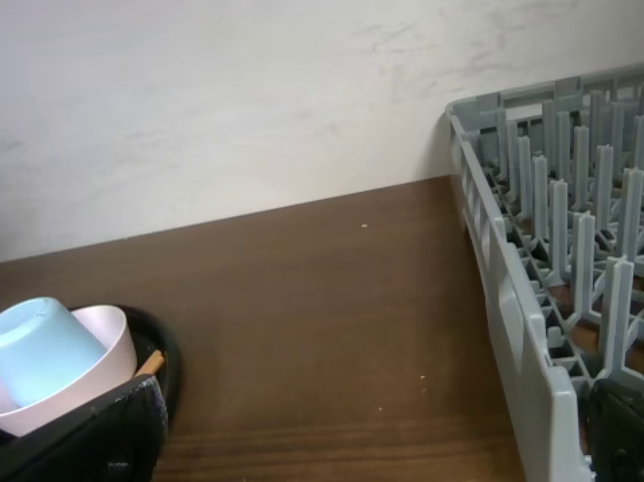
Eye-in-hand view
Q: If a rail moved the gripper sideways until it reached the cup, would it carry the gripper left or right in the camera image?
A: Left
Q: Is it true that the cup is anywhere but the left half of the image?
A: No
